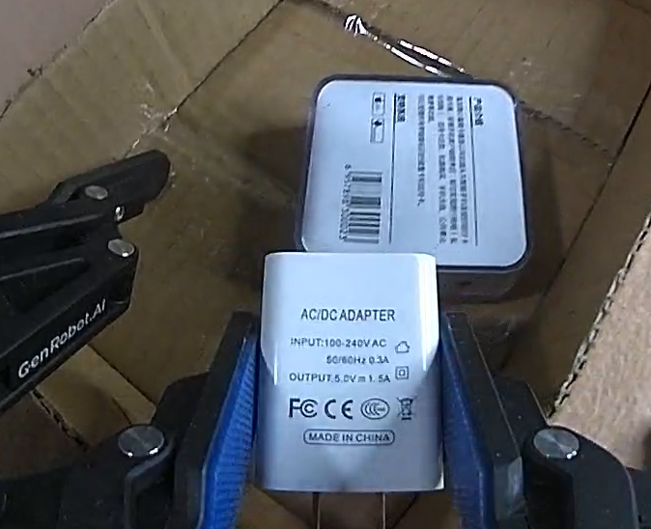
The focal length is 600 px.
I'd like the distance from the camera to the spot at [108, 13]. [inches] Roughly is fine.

Somewhere near 7in.

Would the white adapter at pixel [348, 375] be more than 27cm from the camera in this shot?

No.

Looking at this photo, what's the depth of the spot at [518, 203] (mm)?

169mm or so.

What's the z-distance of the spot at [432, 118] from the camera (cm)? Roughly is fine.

Estimated at 18cm.

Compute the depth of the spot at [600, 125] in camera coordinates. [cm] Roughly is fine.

About 20cm from the camera.

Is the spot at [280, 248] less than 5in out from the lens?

No.

